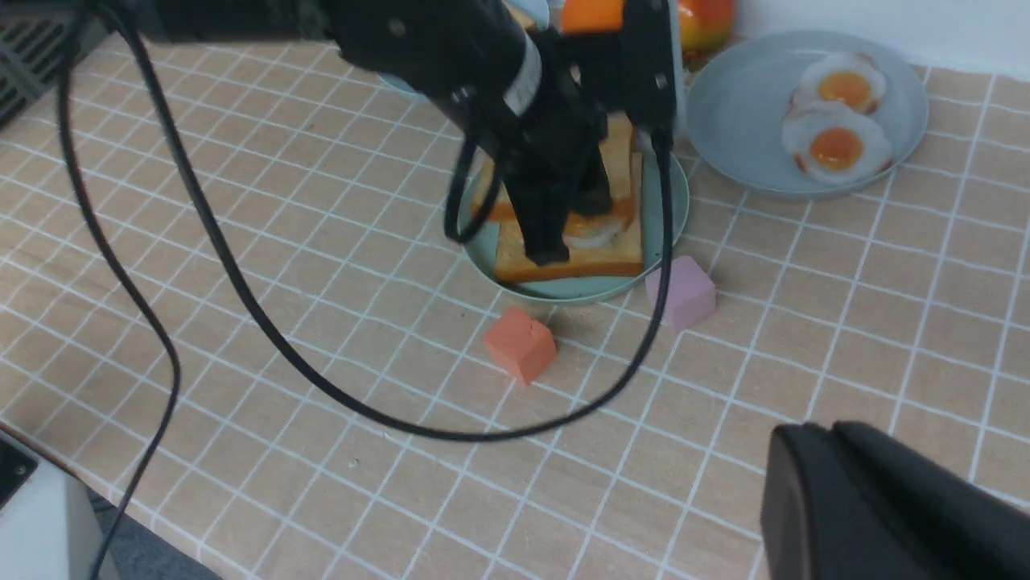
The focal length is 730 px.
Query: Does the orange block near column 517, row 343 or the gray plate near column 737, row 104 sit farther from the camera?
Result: The gray plate
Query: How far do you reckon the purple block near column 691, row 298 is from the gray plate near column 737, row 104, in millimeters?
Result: 226 millimetres
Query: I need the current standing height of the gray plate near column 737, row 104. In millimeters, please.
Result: 15 millimetres
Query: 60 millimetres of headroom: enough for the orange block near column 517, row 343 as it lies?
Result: Yes
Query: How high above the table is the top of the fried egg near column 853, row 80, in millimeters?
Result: 15 millimetres
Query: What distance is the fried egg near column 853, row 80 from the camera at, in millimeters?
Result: 611 millimetres
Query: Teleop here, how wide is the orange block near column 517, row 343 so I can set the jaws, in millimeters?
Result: 47 millimetres
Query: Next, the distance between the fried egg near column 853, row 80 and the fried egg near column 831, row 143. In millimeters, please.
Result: 75 millimetres
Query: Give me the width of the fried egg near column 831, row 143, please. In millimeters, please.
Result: 71 millimetres
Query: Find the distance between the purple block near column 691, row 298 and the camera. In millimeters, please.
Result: 502 millimetres
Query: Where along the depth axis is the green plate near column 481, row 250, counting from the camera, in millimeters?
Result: 599 millimetres
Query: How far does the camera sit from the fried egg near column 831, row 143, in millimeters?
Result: 579 millimetres
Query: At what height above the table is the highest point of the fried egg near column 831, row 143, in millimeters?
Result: 16 millimetres
